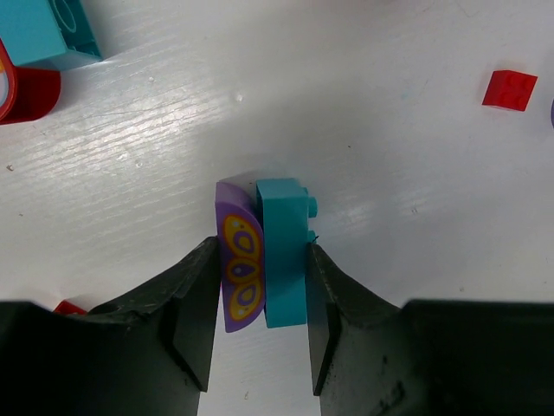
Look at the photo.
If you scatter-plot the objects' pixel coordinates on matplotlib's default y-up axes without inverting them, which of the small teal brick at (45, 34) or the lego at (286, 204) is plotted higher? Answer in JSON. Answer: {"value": "the lego"}
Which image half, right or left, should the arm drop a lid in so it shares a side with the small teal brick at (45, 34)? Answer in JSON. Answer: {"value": "left"}
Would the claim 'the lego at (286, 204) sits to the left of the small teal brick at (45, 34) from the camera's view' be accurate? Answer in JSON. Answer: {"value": "no"}
